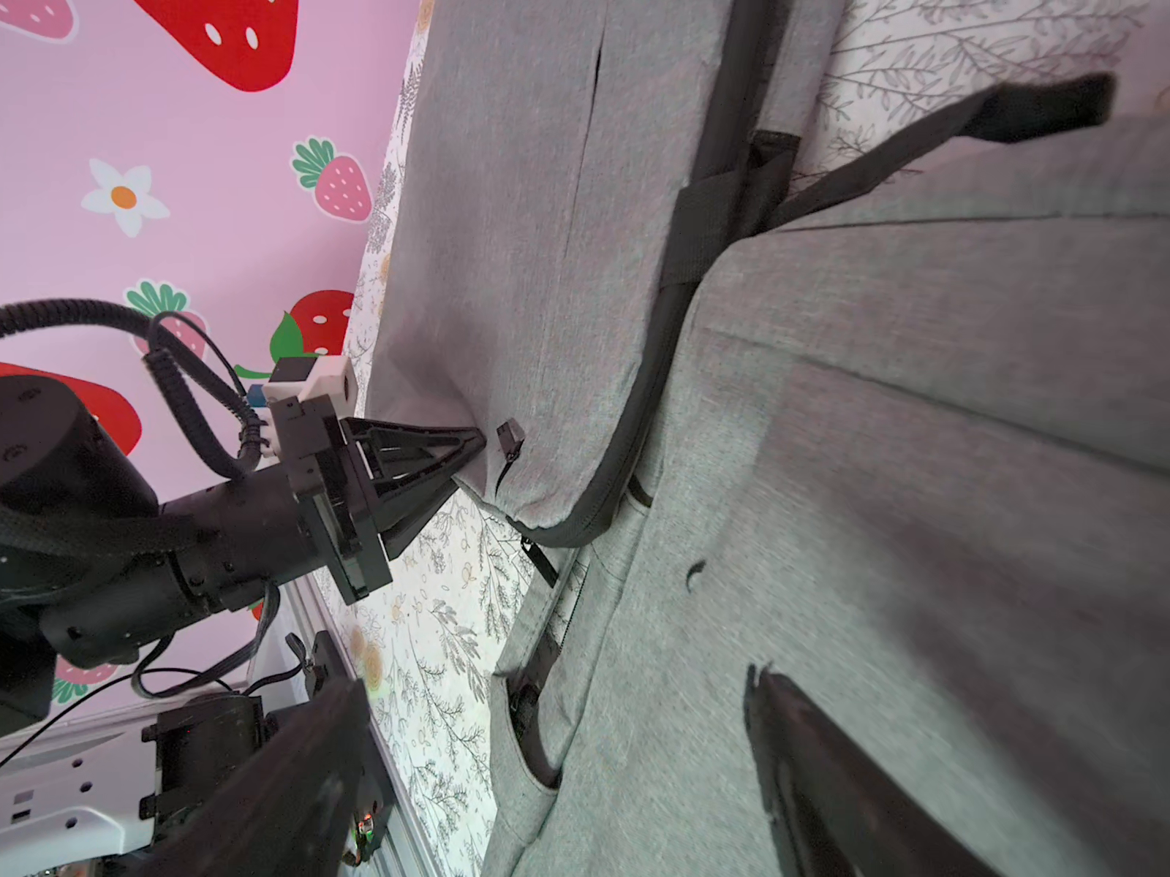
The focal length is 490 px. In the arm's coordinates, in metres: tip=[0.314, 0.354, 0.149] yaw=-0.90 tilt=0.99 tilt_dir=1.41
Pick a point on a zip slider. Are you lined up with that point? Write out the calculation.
Zip slider: pixel (508, 433)
Spot straight below the gripper: (727, 658)
Error right in the picture ≈ -0.123 m
Error up in the picture ≈ 0.081 m
Picture right, in the arm's axes = (cos(yaw), sin(yaw)) = (cos(-0.90), sin(-0.90)) = (0.622, -0.783)
Picture up, in the arm's axes = (-sin(yaw), cos(yaw)) = (0.783, 0.622)
Move = error right * picture right + error up * picture up = -0.123 * (0.622, -0.783) + 0.081 * (0.783, 0.622) = (-0.013, 0.147) m
New position = tip + move = (0.314, 0.354) + (-0.013, 0.147) = (0.301, 0.501) m
Length of the move = sqrt((-0.013)^2 + 0.147^2) = 0.148 m
Lined up (within 0.02 m)? 0.148 >= 0.02, so no
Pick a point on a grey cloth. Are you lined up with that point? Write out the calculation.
Grey cloth: pixel (956, 464)
Spot straight below the gripper: (727, 658)
Error right in the picture ≈ 0.058 m
Error up in the picture ≈ 0.046 m
Picture right, in the arm's axes = (cos(yaw), sin(yaw)) = (cos(-0.90), sin(-0.90)) = (0.622, -0.783)
Picture up, in the arm's axes = (-sin(yaw), cos(yaw)) = (0.783, 0.622)
Move = error right * picture right + error up * picture up = 0.058 * (0.622, -0.783) + 0.046 * (0.783, 0.622) = (0.072, -0.017) m
New position = tip + move = (0.314, 0.354) + (0.072, -0.017) = (0.386, 0.337) m
Length of the move = sqrt(0.072^2 + (-0.017)^2) = 0.074 m
Lined up (within 0.02 m)? 0.074 >= 0.02, so no
